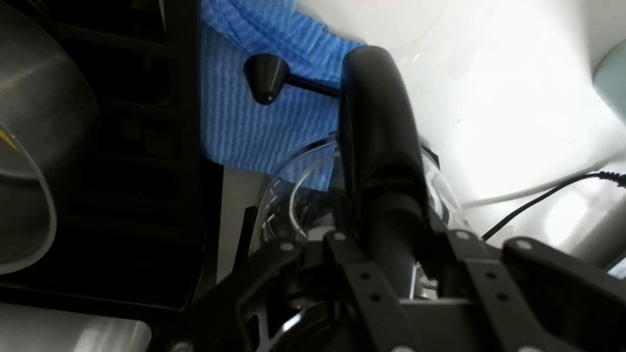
pixel of the black handle:
(378, 107)
depth to the point at (435, 136) (metres):
0.329
